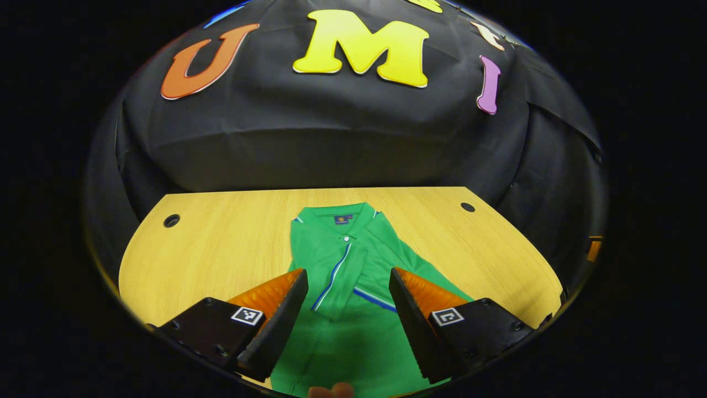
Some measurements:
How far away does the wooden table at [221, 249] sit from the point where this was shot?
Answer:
242 millimeters from the camera.
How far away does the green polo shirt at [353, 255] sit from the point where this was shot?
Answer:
274 millimeters from the camera.
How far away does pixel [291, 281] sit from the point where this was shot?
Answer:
119 millimeters from the camera.
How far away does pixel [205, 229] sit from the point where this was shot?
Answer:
271 millimeters from the camera.
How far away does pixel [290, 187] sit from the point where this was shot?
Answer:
452 millimeters from the camera.
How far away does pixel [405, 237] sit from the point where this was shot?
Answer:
310 millimeters from the camera.
